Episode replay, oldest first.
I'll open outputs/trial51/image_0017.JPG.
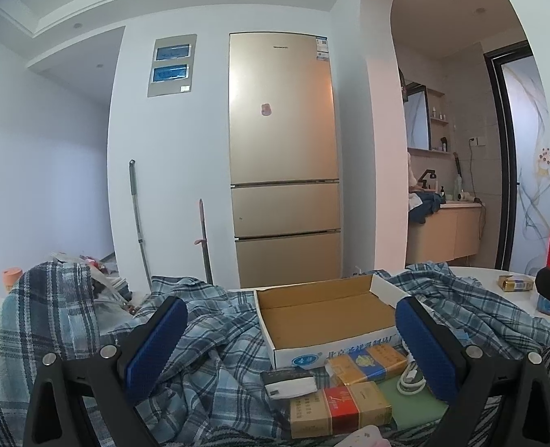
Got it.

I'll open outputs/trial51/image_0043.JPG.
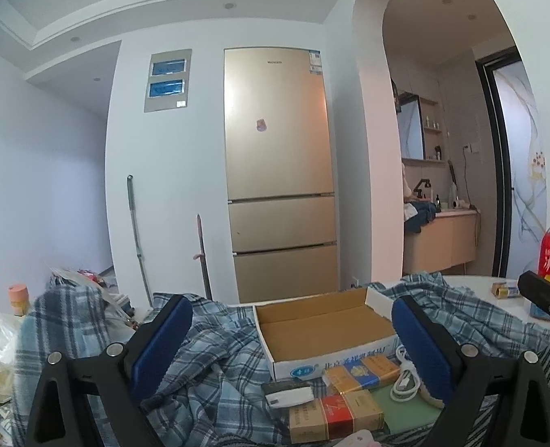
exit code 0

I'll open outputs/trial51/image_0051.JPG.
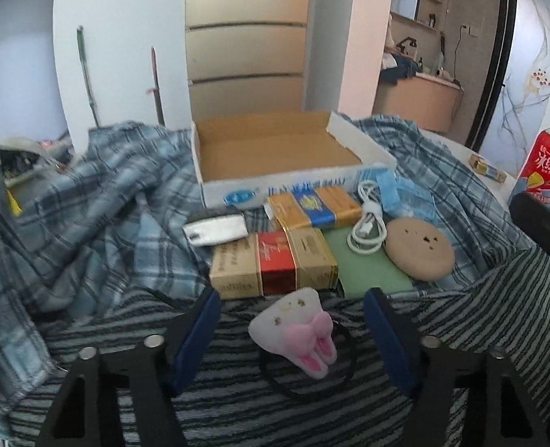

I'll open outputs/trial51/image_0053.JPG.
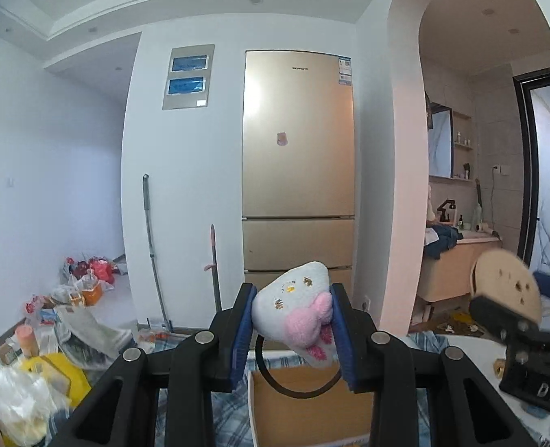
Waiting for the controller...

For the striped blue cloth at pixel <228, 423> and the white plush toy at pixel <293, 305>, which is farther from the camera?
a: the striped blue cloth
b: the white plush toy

a

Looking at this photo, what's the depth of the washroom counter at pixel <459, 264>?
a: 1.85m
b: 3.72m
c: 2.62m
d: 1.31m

d

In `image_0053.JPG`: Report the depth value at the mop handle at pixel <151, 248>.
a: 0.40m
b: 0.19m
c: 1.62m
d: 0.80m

c

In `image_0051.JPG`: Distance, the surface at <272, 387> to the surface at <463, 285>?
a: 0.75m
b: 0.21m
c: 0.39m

b

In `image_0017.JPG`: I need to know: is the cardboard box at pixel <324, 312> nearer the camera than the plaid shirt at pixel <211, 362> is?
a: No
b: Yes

a

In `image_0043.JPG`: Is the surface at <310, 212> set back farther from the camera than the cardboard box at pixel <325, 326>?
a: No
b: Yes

b

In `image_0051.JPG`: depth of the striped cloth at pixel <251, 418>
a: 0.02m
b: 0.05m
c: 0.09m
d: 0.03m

c

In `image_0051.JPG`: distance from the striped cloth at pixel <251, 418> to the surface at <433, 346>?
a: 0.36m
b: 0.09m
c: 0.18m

b

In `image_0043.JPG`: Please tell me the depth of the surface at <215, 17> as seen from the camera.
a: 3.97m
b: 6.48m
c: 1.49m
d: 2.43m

c

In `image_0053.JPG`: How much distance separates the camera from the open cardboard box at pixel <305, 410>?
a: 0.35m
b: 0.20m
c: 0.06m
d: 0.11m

a

